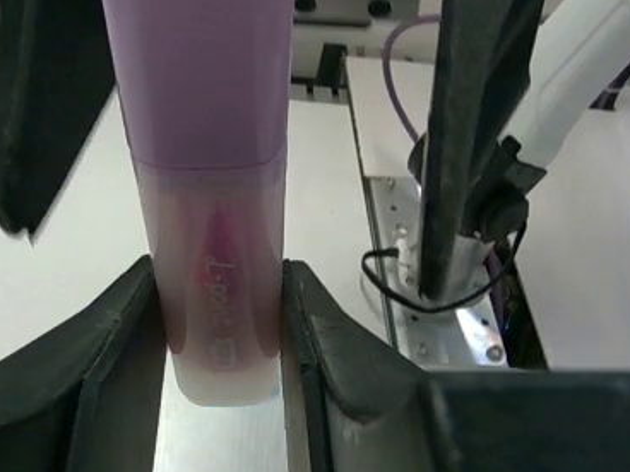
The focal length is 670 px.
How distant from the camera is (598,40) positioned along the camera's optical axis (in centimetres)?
42.7

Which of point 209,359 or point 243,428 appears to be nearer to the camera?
point 209,359

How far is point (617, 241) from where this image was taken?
675 mm

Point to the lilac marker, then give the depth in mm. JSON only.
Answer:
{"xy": [192, 70], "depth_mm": 76}

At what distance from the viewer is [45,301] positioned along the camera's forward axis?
50.8cm

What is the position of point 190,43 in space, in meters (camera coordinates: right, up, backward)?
(-0.014, 0.022, -0.074)

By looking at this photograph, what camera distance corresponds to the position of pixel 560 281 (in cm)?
62.7

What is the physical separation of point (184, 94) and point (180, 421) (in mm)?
426

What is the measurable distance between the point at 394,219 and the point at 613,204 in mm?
243

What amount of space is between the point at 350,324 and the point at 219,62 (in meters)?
0.05

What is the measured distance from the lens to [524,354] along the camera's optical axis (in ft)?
1.88

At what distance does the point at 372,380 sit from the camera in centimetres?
8.3

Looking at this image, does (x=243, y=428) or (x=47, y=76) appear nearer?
(x=47, y=76)

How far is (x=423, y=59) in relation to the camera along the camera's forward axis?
0.82 metres

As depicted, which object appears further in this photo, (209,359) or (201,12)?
(209,359)

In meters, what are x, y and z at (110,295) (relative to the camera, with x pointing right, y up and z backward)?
(-0.037, -0.011, -0.117)

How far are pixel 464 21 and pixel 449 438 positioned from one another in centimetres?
9.5

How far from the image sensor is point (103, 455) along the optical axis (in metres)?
0.08
